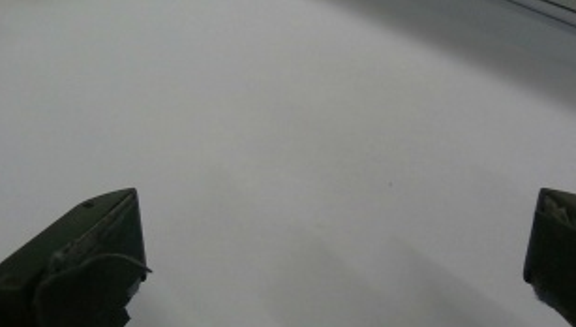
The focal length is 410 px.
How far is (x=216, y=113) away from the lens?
0.172 metres

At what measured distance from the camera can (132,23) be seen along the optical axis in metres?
0.209

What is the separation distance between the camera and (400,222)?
13.7cm

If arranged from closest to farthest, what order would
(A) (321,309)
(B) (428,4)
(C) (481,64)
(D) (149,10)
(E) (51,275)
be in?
1. (E) (51,275)
2. (A) (321,309)
3. (C) (481,64)
4. (B) (428,4)
5. (D) (149,10)

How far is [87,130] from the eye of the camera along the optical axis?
0.576 feet

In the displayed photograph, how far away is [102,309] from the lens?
0.073m

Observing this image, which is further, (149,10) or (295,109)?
(149,10)

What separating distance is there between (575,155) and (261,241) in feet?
0.376

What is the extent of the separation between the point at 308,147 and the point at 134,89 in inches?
3.38

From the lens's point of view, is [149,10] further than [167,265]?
Yes

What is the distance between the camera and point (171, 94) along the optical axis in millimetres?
180

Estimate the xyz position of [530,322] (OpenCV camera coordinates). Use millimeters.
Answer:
(71, 46, 115)

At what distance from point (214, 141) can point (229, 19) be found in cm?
7.2

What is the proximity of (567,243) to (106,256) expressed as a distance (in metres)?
0.086

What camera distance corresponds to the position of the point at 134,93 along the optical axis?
0.602ft

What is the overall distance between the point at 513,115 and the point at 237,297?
0.121 meters

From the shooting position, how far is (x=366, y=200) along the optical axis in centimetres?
14.3

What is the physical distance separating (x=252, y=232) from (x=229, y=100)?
0.202ft

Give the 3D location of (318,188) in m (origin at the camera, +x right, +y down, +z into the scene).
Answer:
(0.011, 0.009, 0.147)

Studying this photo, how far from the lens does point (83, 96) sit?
0.187 metres

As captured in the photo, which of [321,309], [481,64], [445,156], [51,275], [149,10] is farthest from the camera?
[149,10]

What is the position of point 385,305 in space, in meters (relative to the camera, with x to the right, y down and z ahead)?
(0.030, 0.044, 0.123)
